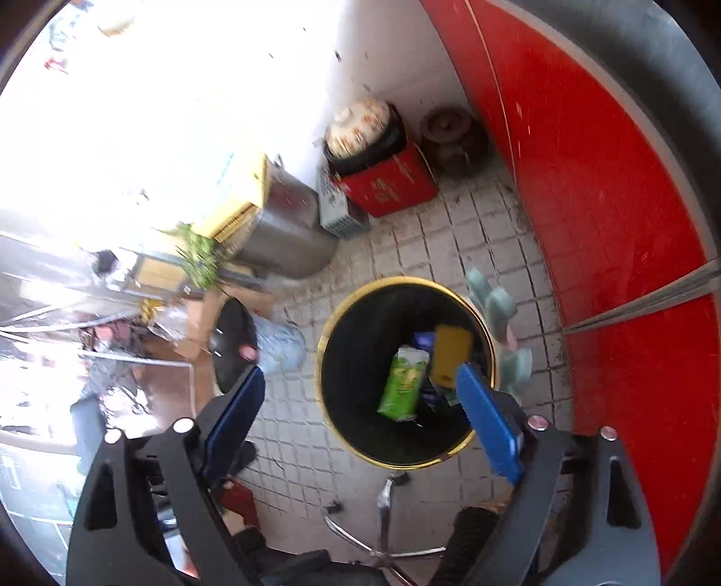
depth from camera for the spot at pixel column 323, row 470 The z-distance from the camera to the spot at pixel column 323, row 470 is 93.1 centimeters.
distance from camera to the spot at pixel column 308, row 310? The spot at pixel column 308, row 310 sits 110.6 centimeters from the camera.
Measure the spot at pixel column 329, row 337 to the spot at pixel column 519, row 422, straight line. Going straight from the spot at pixel column 329, row 337 to the spot at pixel column 519, row 422 covers 33.8 centimeters.
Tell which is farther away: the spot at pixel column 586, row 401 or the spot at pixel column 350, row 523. For the spot at pixel column 586, row 401 versus the spot at pixel column 350, row 523, the deeper object is the spot at pixel column 350, row 523.
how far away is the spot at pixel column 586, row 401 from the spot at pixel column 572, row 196 distance from the spot at pixel column 572, row 196 to the spot at pixel column 586, row 401 is roughly 38.3 centimeters
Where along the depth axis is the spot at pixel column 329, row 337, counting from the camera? The spot at pixel column 329, row 337 has a depth from the camera of 39.4 centimeters.
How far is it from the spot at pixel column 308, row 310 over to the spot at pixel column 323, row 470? A string stretched from the spot at pixel column 308, row 310 to the spot at pixel column 323, row 470 would measure 66.0 centimeters.
